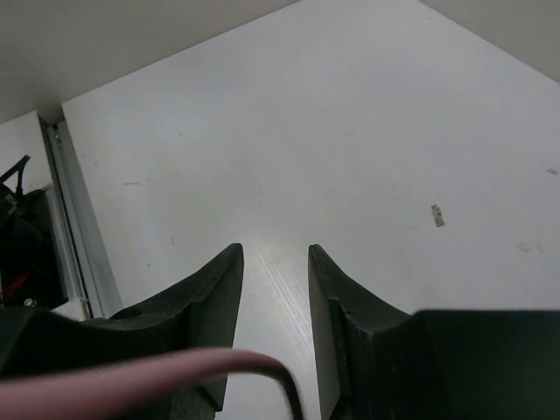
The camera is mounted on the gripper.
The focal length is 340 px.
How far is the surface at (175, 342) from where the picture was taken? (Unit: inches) approx. 2.6 inches
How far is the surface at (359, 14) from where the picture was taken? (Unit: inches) approx. 26.4 inches
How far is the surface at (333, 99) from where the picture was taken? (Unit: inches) approx. 21.8 inches
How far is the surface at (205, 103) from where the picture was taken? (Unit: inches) approx. 22.9 inches
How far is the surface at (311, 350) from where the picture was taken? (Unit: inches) approx. 14.1 inches
